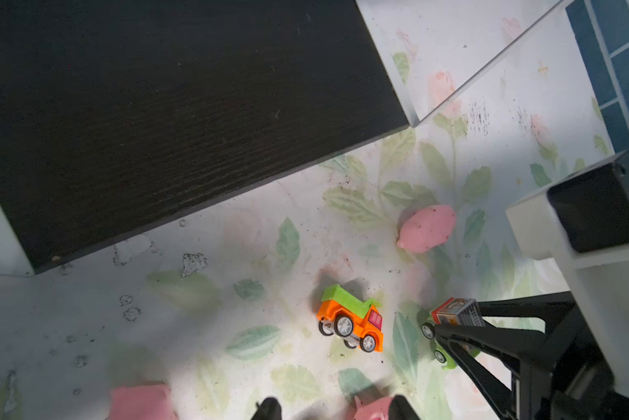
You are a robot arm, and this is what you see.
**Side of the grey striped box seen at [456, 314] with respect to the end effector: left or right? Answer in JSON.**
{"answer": "right"}

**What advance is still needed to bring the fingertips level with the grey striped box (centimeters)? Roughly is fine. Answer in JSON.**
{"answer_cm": 10}

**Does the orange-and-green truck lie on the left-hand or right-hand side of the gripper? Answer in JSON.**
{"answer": "right"}

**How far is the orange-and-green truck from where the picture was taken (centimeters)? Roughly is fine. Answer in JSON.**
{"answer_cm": 18}

